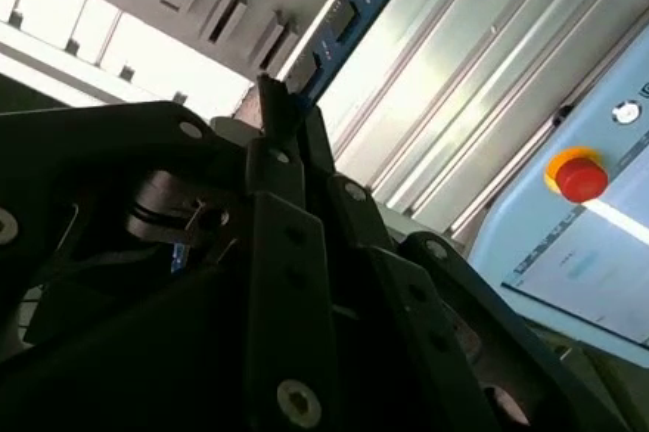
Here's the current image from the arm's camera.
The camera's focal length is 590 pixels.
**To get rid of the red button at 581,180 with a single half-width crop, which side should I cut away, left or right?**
right

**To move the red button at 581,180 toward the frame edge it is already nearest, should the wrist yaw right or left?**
left

